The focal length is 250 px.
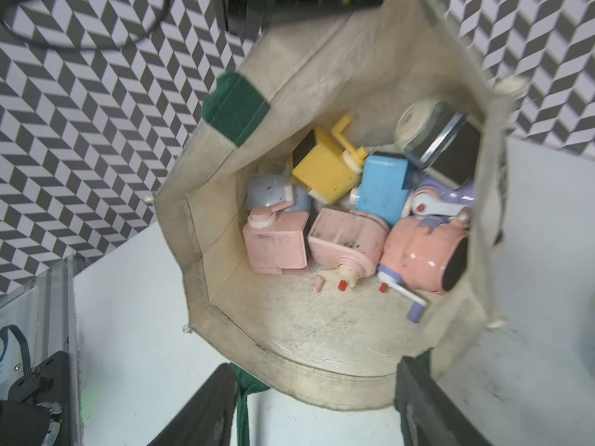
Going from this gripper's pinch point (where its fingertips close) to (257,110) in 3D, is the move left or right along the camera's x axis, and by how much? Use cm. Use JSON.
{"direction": "left", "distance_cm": 3.2}

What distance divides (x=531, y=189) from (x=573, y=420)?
274mm

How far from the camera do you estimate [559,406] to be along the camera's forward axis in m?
0.213

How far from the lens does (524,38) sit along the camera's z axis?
0.382 metres

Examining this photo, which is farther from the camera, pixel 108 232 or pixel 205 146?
pixel 108 232

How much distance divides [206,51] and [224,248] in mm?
386

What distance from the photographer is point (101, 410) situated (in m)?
0.288

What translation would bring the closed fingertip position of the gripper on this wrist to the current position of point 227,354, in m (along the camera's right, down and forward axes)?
(-0.070, 0.069, 0.148)

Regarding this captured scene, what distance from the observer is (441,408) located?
0.215ft

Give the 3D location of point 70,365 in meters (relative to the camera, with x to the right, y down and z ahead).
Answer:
(-0.315, 0.183, 0.329)

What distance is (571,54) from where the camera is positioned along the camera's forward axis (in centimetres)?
36.2

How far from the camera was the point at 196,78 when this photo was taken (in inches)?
18.72

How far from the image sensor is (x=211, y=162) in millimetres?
203

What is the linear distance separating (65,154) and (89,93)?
107 millimetres

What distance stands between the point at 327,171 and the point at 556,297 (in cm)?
26.6

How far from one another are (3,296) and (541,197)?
0.913 m

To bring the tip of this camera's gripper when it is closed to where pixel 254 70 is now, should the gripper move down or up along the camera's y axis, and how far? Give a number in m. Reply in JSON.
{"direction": "up", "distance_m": 0.154}

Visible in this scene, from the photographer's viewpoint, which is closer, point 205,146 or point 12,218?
point 205,146

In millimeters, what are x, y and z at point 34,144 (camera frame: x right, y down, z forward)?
(-424, -118, 385)

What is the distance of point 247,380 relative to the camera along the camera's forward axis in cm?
25.0

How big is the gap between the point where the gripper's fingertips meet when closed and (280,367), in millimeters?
183

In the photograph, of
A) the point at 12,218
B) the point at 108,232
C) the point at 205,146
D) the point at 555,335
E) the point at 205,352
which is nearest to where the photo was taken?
the point at 205,146

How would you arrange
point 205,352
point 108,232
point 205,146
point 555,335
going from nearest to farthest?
point 205,146
point 555,335
point 205,352
point 108,232

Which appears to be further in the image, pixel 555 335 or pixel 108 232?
pixel 108 232

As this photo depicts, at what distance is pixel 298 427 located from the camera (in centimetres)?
23.2

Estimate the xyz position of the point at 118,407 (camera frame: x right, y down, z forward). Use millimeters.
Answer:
(-214, 205, 286)

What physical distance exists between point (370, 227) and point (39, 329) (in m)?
0.527
